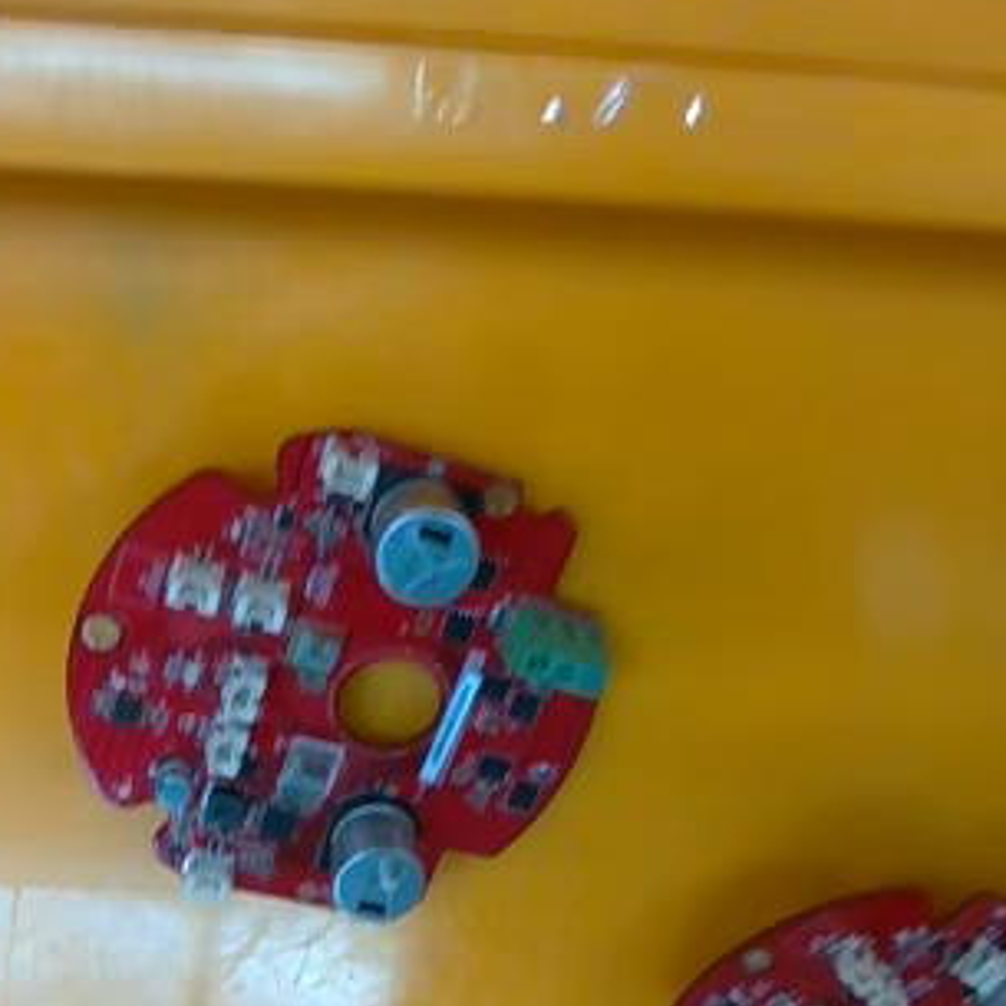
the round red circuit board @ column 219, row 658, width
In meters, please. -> 0.089 m
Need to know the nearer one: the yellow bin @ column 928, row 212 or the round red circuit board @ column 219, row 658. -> the yellow bin
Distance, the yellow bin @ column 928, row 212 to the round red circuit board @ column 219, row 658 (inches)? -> 5.2 in
